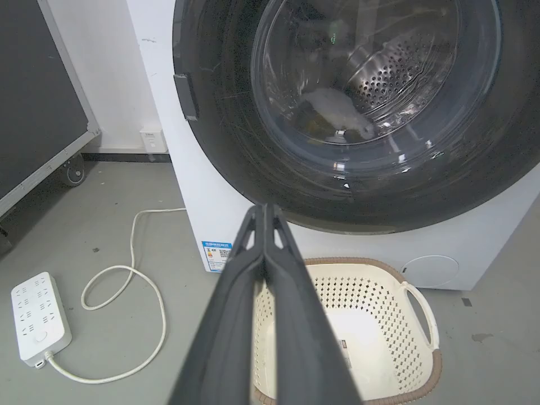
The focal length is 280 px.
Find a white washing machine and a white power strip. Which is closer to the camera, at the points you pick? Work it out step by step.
White washing machine: pixel (381, 114), depth: about 41.1 cm
White power strip: pixel (38, 311), depth: about 62.2 cm
Comparison: 41.1 < 62.2
Closer: white washing machine
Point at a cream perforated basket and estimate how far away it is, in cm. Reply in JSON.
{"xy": [394, 360], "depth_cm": 49.9}
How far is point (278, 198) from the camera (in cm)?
44.9
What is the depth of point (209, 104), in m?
0.379
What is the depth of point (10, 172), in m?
0.762
